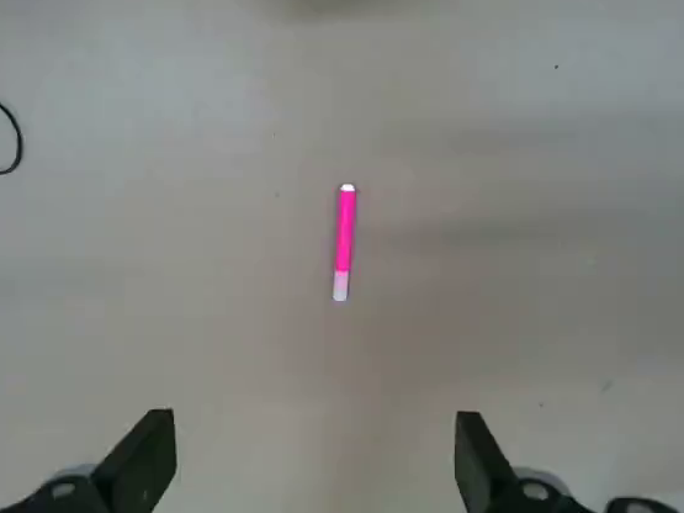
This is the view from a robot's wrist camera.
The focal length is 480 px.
| direct distance the pink pen @ (344, 241)–the point at (110, 284) | 275 millimetres |
| more distant of the pink pen @ (344, 241) / the point at (165, 443) | the pink pen @ (344, 241) |
| deeper object, the point at (157, 183) vs the point at (417, 382) | the point at (417, 382) |
| the point at (80, 16) camera distance | 470 millimetres |
| point-to-point distance the point at (165, 443)–the point at (679, 334) | 654 millimetres |
| the point at (110, 284) distance from viewpoint | 550 millimetres |
| the point at (626, 168) depth value | 525 millimetres |
| d(the point at (626, 168), the point at (417, 382)) | 345 millimetres |
